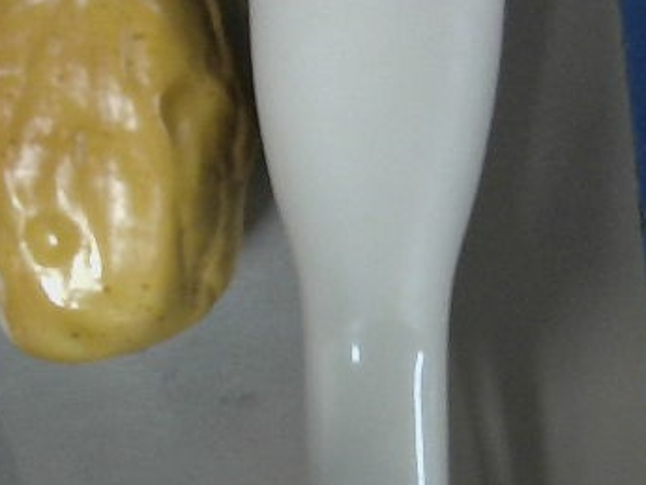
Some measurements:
Which of the surface at (115, 341) and the surface at (261, 341) is at the front, depth-wise?
Answer: surface at (115, 341)
Estimate how far from the lens the surface at (150, 214) is. Give it in centimetres.
Answer: 14.9
Compute the depth of the surface at (263, 53) in camera coordinates. Give it in centimetres.
Answer: 13.6
The surface at (401, 231) vs the surface at (611, 49), which is nearer the lens?
Answer: surface at (401, 231)
Tell me the distance from the camera to the surface at (564, 330). Give it in centimetres.
Answer: 21.1
Can you measure the surface at (564, 330) to the surface at (150, 214), in centimetres?
Answer: 11.1
